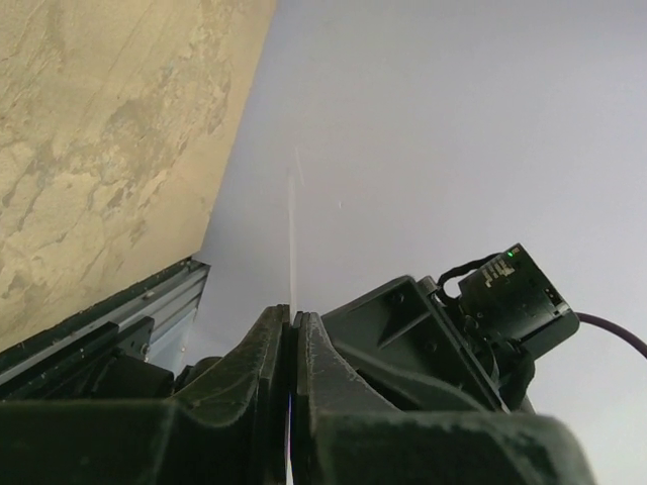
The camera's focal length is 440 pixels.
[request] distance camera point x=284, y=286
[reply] I'd say 673 mm.
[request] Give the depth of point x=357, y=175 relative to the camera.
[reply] Roughly 640 mm from the viewpoint.
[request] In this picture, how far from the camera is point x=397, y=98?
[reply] Looks like 622 mm.
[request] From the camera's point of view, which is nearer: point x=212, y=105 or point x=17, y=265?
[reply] Point x=17, y=265 is closer to the camera.
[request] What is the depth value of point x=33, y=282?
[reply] 272 mm, roughly.
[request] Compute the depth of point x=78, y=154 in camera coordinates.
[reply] The depth is 271 mm.
